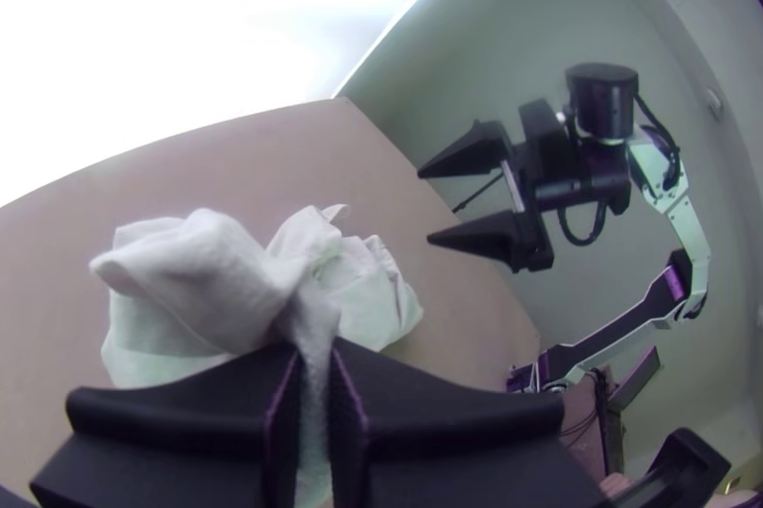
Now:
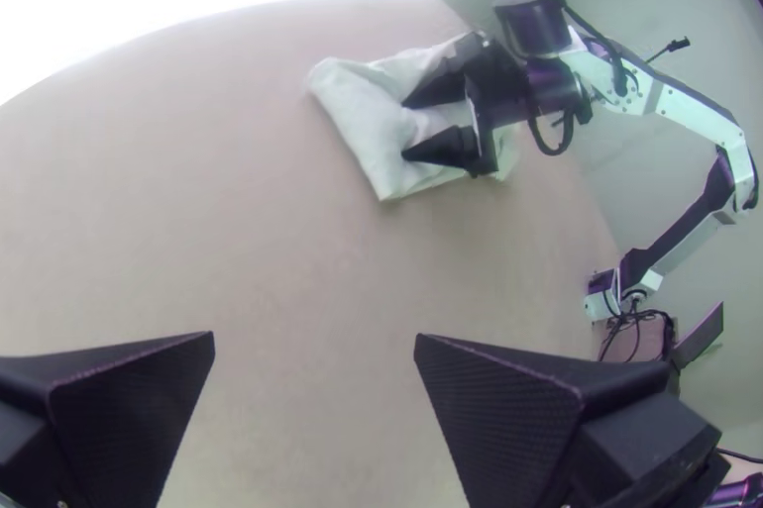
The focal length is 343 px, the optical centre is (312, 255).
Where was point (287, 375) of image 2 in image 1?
out of view
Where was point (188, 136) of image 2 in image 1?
[90, 326]
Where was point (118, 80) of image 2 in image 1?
[18, 253]
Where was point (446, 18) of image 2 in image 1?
[356, 125]
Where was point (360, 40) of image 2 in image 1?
[262, 177]
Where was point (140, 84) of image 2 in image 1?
[39, 259]
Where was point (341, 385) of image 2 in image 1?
out of view
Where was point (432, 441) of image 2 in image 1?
out of view
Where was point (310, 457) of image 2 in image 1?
out of view
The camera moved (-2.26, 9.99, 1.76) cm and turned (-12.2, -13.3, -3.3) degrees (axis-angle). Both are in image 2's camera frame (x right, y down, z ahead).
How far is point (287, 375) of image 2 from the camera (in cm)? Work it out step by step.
Match in image 1: out of view, so can't triangulate
Depth ≈ 24.9 cm
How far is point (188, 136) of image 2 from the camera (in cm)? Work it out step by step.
Match in image 1: (90, 326)
Lens distortion: too large to triangulate
Depth ≈ 27.5 cm
